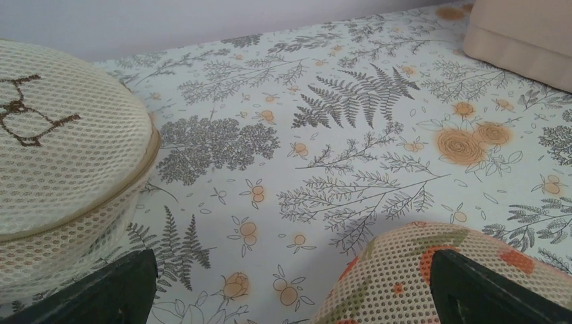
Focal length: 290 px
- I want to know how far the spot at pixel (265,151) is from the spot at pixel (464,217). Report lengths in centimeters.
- 18.1 cm
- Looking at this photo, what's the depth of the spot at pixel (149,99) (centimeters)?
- 34.1 cm
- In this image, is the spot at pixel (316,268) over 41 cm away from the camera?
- no
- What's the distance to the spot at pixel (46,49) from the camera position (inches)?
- 8.6 in
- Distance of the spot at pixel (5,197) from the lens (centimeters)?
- 15.3 cm
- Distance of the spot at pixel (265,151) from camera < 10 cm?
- no
